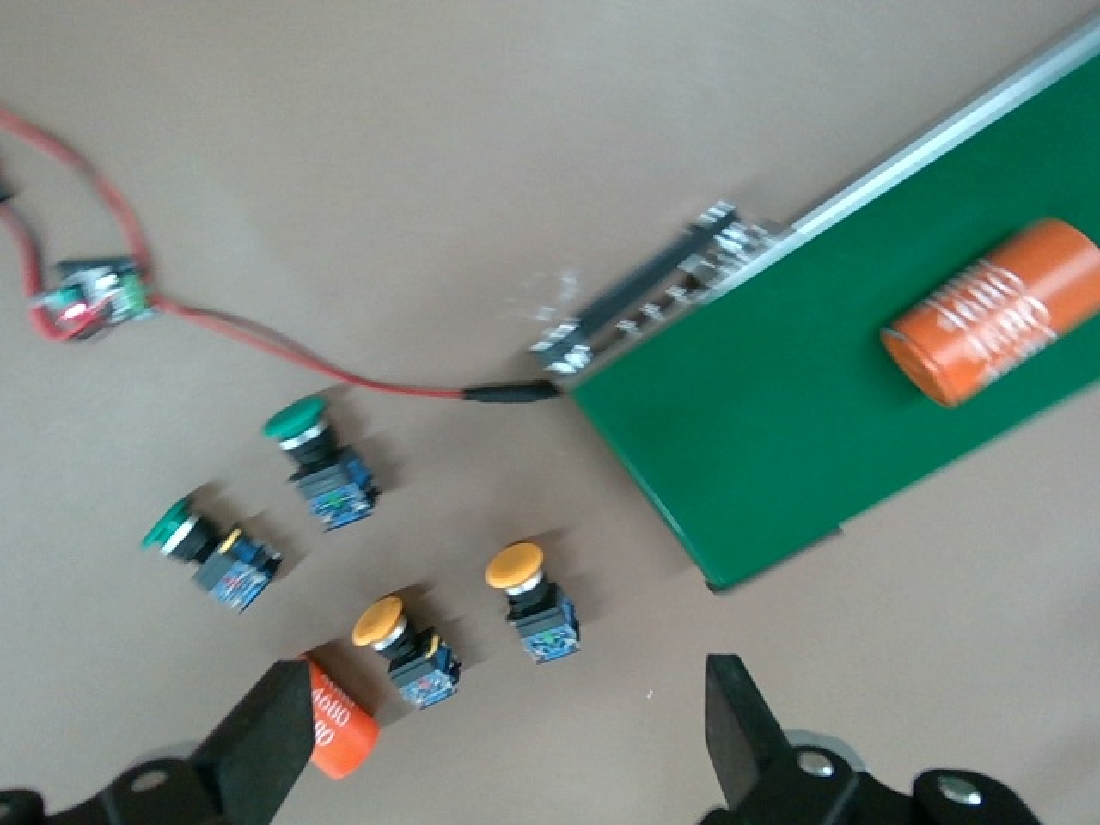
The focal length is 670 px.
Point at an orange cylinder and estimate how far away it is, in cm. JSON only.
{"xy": [1021, 296], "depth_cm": 29.3}
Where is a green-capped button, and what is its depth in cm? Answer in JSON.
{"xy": [303, 413], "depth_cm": 39.0}
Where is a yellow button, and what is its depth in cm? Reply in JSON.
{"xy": [518, 562], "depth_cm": 42.8}
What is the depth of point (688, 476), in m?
0.353
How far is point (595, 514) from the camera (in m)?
0.441
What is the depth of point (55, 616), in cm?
47.5
